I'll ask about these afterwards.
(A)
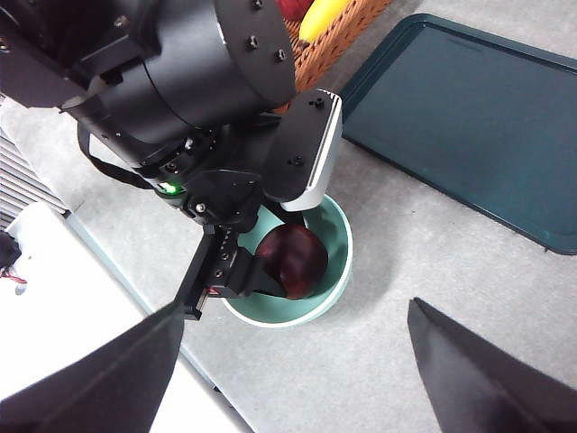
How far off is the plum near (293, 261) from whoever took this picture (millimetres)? 293 mm
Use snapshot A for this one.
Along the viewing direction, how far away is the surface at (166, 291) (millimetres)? 411 mm
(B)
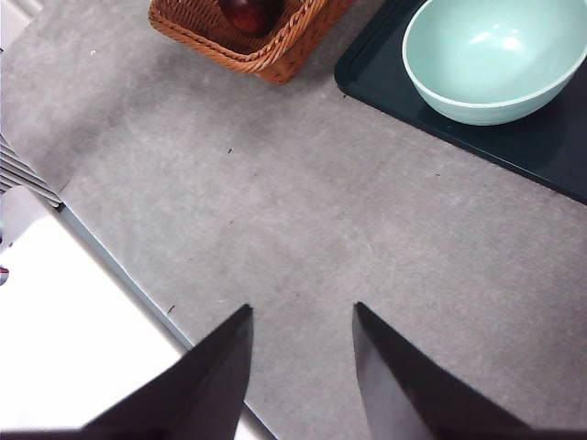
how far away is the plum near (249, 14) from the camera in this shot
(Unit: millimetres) 408 mm
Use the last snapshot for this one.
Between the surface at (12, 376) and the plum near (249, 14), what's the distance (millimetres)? 415 mm
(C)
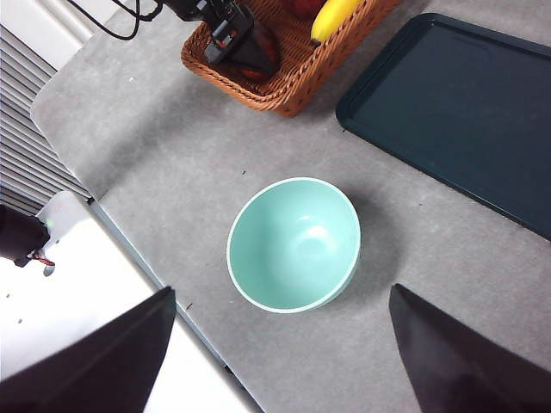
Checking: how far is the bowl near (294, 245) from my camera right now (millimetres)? 370 mm
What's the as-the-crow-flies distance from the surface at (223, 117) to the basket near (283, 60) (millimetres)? 103 mm
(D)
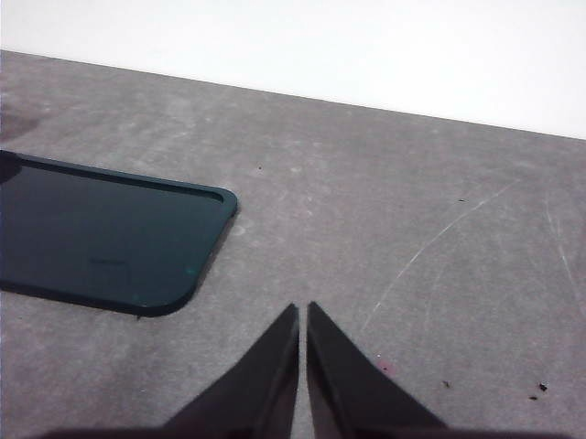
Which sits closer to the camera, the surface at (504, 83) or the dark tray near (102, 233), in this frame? the dark tray near (102, 233)
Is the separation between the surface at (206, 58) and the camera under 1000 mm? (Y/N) Y
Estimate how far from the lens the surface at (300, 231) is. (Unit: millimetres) 363 mm
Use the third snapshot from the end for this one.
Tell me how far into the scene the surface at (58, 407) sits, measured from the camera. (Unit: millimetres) 357 mm
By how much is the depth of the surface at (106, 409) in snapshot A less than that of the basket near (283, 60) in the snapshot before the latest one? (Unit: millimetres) 403 mm
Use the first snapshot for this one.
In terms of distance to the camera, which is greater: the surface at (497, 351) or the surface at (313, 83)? the surface at (313, 83)
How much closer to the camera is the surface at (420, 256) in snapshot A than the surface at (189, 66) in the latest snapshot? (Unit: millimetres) 347 mm
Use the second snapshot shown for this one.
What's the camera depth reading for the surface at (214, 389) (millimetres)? 85 mm
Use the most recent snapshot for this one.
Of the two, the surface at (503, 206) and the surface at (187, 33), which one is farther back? the surface at (187, 33)
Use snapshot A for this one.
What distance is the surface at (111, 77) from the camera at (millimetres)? 157 mm
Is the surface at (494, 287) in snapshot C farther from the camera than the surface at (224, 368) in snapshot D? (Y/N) Y
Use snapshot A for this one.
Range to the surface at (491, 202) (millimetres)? 334 mm
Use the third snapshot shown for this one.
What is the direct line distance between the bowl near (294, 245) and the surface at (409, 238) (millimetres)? 105 mm
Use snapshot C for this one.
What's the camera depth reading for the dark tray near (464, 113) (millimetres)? 369 mm
